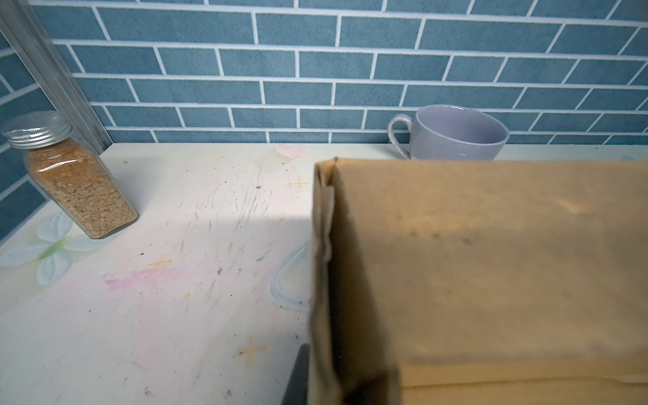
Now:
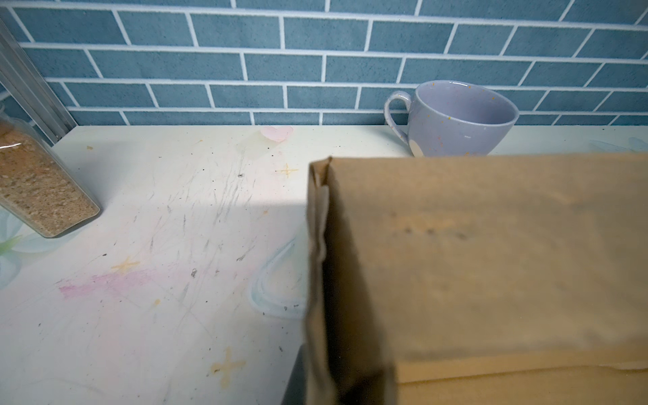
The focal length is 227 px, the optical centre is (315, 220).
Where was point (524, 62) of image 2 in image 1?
[517, 88]
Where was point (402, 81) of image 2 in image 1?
[404, 105]
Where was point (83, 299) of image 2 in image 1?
[125, 291]
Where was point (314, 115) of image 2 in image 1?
[324, 134]
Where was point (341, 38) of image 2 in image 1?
[349, 68]
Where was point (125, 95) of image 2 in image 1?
[156, 116]
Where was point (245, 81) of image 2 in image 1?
[263, 105]
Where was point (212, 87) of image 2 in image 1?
[233, 110]
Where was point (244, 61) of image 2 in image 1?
[263, 87]
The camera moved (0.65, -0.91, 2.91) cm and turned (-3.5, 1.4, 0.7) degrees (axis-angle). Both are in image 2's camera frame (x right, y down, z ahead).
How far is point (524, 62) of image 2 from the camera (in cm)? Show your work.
Match in image 1: (517, 88)
Lens distortion: small, but non-square pixels can throw off triangulation
Depth ≈ 37.5 cm
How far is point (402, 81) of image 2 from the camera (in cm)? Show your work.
Match in image 1: (404, 105)
Lens distortion: small, but non-square pixels can throw off triangulation
Depth ≈ 38.4 cm
